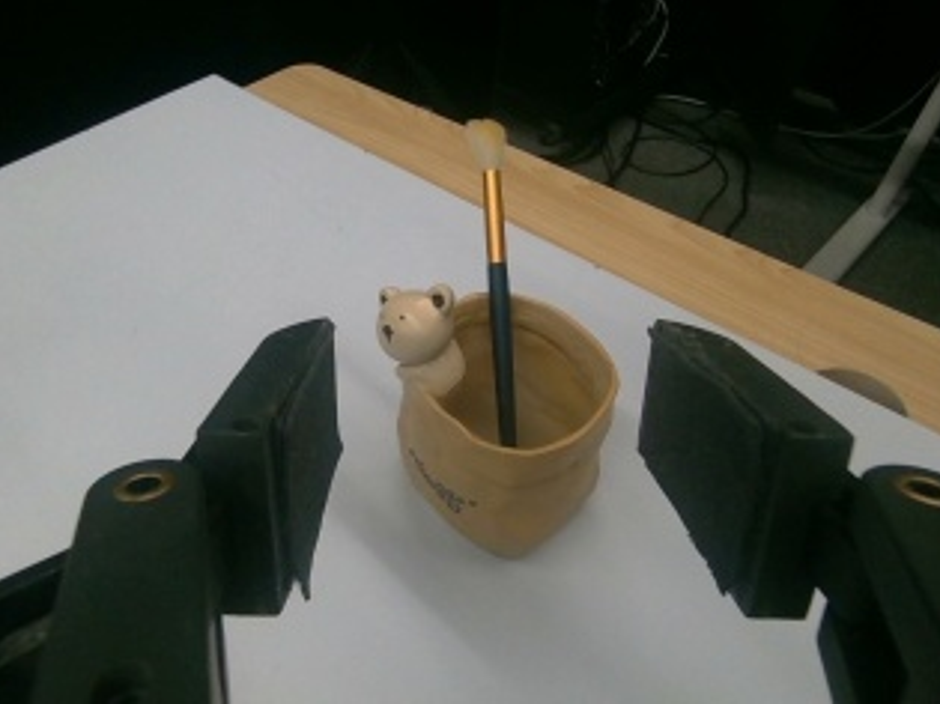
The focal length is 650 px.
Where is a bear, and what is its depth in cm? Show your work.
Location: (416, 311)
Opposite edges: (410, 289), (428, 392)
Apparent size = √((428 - 410)² + (392 - 289)²) = 105 px
Real size ≈ 3.6 cm
Depth = focal length · real size / apparent size = 650 · 3.6 / 105 = 22.3 cm
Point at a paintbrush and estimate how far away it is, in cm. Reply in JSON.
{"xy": [484, 132], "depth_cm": 24.4}
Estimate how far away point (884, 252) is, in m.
1.42
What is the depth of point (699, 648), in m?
0.23
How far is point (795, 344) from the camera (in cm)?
36.0
